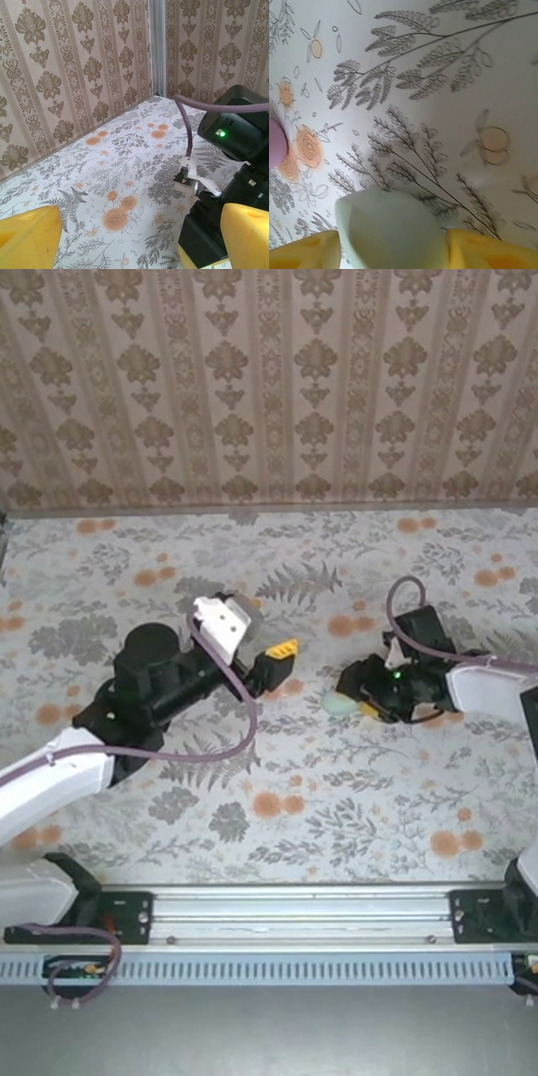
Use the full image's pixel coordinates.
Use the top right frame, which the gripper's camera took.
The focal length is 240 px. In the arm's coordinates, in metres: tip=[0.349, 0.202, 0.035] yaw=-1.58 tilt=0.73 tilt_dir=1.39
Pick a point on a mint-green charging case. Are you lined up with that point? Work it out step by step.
Mint-green charging case: at (391, 245)
Where the gripper would land if it went straight down: (392, 240)
Error right in the image ≈ 0.009 m
Error up in the image ≈ 0.009 m, ignoring height (the point only appears below the landing spot because of the viewpoint)
Image right, in the arm's axes = (cos(yaw), sin(yaw)) = (cos(-1.58), sin(-1.58)) = (-0.009, -1.000)
Image up, in the arm's axes = (-sin(yaw), cos(yaw)) = (1.000, -0.009)
Move = error right × image right + error up × image up = 0.009 × (-0.009, -1.000) + 0.009 × (1.000, -0.009) = (0.009, -0.009) m
Goal = tip + move = (0.349, 0.202) + (0.009, -0.009) = (0.358, 0.193) m
Distance to move = √(0.009² + (-0.009)²) = 0.013 m
Lined up (within 0.02 m)? 0.013 < 0.02, so yes
